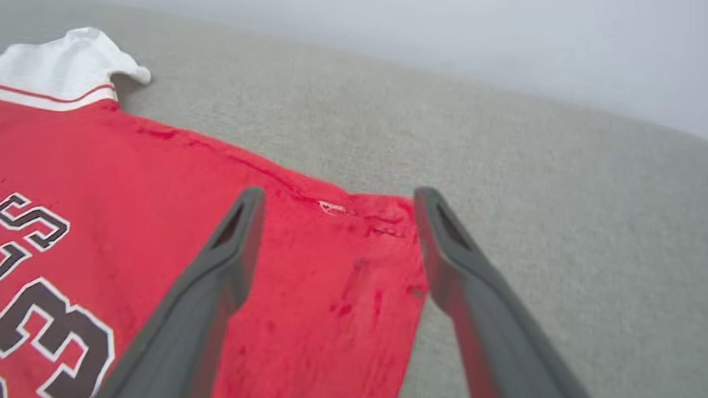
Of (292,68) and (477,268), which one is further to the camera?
(292,68)

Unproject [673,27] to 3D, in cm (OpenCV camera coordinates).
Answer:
(35.8, -19.2, 41.5)

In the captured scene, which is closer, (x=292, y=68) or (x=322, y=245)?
(x=322, y=245)

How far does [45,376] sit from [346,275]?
172mm

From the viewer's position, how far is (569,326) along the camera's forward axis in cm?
22.6

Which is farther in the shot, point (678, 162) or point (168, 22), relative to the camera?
point (168, 22)

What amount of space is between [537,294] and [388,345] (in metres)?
0.098

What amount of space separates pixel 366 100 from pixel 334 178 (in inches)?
3.95

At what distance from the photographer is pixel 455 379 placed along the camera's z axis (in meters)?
0.206

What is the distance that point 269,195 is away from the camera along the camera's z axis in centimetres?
25.9

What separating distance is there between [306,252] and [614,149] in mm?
276

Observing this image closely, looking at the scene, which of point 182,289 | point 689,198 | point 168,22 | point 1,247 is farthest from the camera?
point 168,22

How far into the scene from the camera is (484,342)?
0.070 m

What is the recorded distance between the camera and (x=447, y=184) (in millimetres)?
281

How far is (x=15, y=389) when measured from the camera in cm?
18.8

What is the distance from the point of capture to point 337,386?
19.7 cm

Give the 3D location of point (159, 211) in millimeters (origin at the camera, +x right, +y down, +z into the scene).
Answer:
(-133, 8, 251)

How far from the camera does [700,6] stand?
15.42 inches

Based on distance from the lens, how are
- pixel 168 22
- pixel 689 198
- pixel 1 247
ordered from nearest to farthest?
pixel 1 247 < pixel 689 198 < pixel 168 22

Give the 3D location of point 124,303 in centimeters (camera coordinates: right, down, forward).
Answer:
(-13.4, 6.1, 21.4)

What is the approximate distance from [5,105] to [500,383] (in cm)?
43.4

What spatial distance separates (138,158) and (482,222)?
0.257 metres

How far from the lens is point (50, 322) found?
0.680ft
